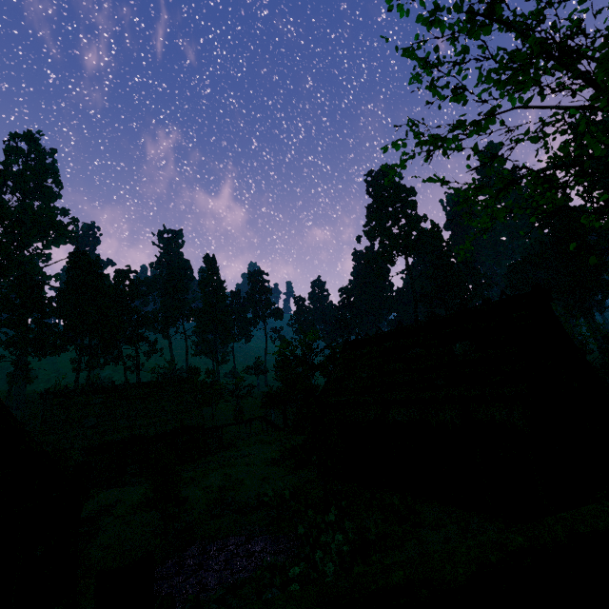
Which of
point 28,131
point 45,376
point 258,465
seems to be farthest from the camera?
point 45,376

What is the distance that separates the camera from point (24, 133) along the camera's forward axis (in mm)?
61750

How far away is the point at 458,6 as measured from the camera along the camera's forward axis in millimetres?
6980

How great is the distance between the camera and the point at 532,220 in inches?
321

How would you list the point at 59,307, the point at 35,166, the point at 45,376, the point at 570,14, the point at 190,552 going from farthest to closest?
the point at 45,376, the point at 35,166, the point at 59,307, the point at 190,552, the point at 570,14

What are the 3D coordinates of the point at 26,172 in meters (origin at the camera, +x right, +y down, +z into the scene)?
(-55.19, -26.13, 60.38)

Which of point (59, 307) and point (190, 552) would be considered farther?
point (59, 307)

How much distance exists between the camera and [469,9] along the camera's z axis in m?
6.89

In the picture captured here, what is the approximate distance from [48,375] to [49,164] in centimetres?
4962

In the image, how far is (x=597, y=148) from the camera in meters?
6.37

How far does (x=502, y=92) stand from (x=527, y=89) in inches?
16.8

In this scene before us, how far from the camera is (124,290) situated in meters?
60.7

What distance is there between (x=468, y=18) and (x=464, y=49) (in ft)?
6.68

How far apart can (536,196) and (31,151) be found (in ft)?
291

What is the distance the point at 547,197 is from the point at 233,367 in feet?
245

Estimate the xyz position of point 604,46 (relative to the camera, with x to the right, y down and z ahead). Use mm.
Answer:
(4645, -3997, 4711)

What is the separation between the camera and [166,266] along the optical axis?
72.1 meters

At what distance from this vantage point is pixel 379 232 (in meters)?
76.2

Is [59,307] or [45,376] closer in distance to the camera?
[59,307]

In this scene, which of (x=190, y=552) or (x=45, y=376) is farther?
(x=45, y=376)

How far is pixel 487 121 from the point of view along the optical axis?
277 inches

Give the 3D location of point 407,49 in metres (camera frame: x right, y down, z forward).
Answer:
(2.05, -5.06, 6.04)

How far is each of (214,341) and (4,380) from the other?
50173 mm
